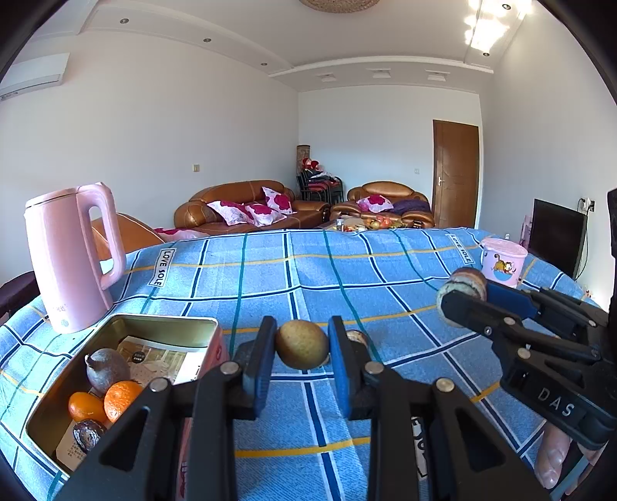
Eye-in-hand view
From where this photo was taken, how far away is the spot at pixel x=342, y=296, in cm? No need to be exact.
Roughly 34 cm from the viewpoint.
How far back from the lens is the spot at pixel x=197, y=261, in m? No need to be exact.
The spot at pixel x=197, y=261 sits about 0.40 m away.
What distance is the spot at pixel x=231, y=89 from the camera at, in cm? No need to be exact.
Approximately 257 cm.
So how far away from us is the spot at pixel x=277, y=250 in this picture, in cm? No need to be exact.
I'd say 42 cm.
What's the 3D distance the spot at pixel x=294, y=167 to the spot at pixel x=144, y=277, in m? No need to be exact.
Straight line: 4.35 m.
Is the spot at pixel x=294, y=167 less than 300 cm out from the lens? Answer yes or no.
No.
